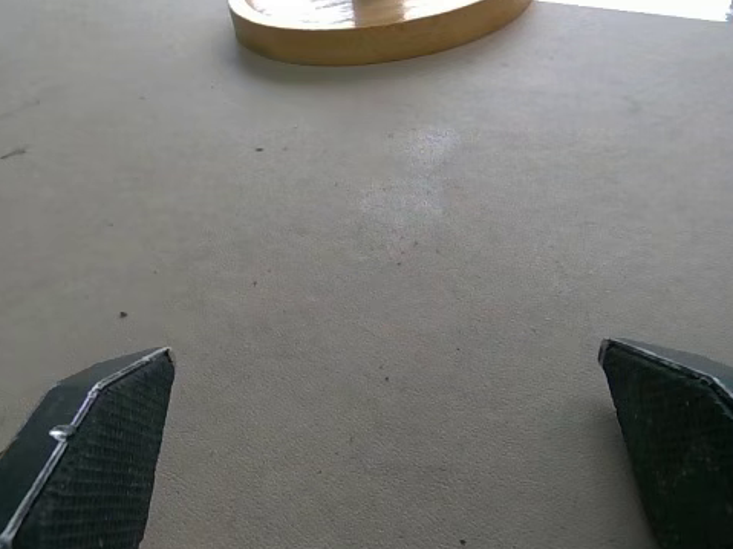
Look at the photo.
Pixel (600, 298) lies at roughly 12.3 centimeters from the camera.
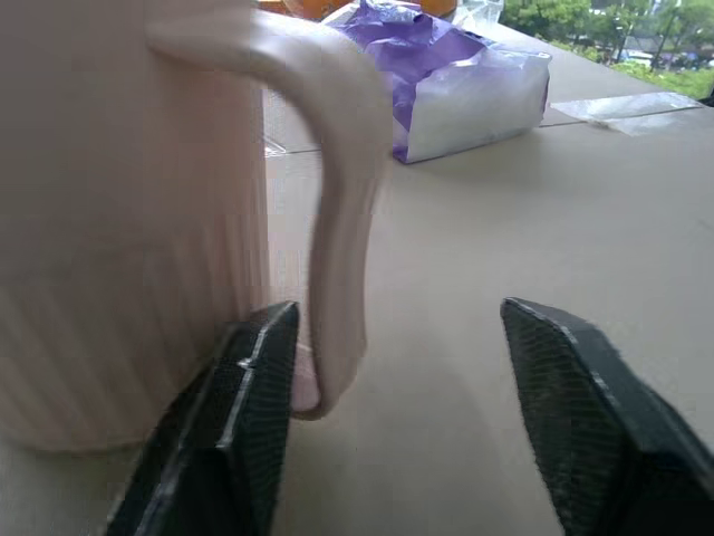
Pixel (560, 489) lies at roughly 7.2 centimeters from the camera.
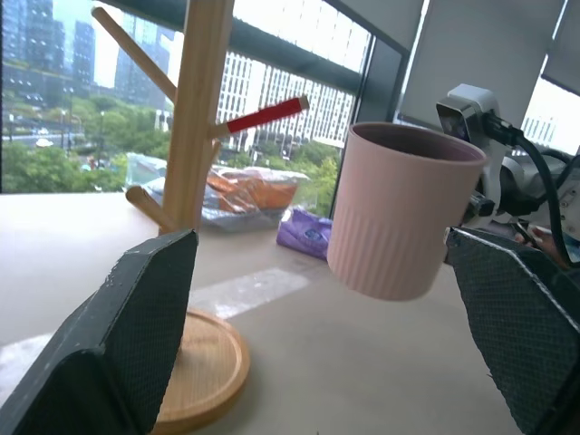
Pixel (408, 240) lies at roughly 22.8 centimeters from the camera.
